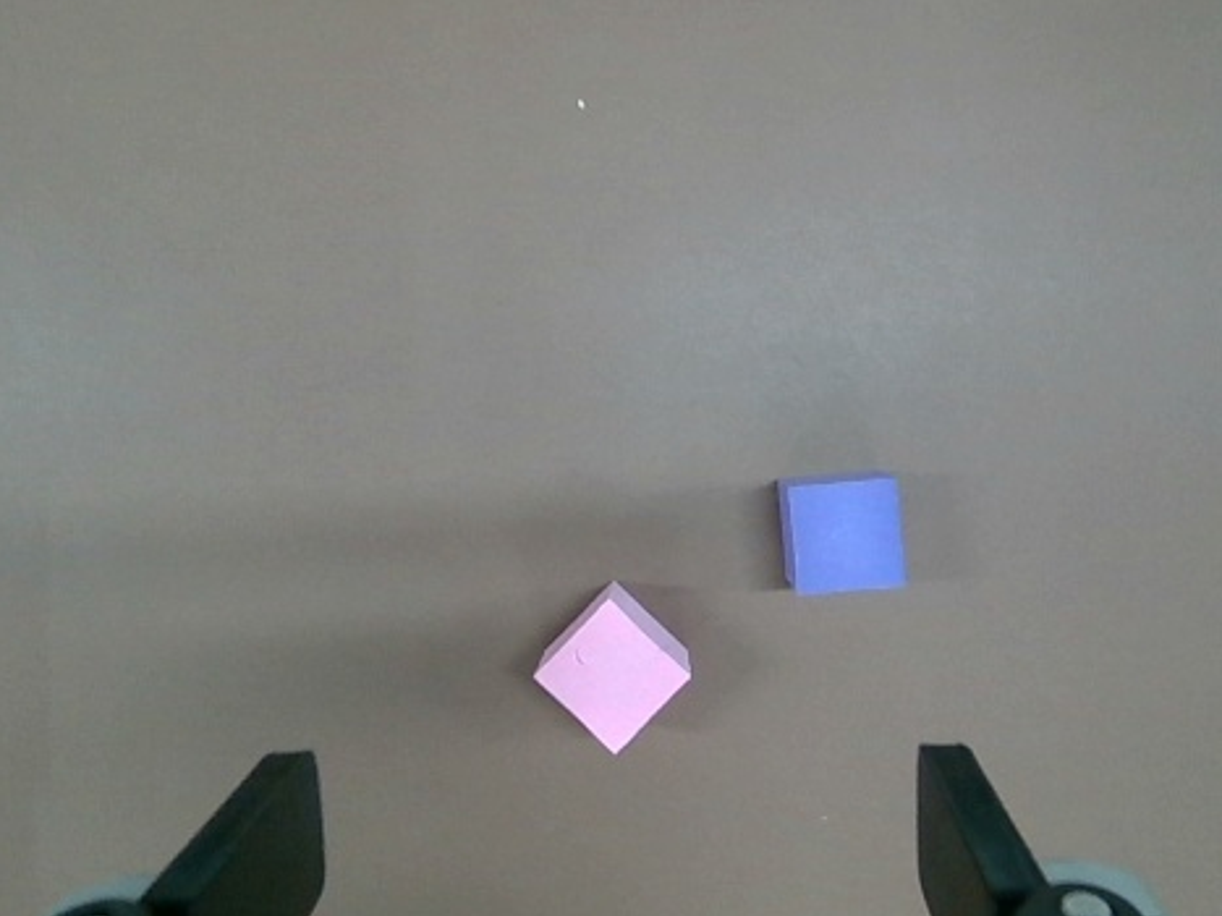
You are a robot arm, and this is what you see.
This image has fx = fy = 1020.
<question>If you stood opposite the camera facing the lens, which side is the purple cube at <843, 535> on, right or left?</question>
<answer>Left.</answer>
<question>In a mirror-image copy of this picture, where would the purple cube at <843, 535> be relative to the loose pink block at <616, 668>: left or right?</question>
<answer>Left.</answer>
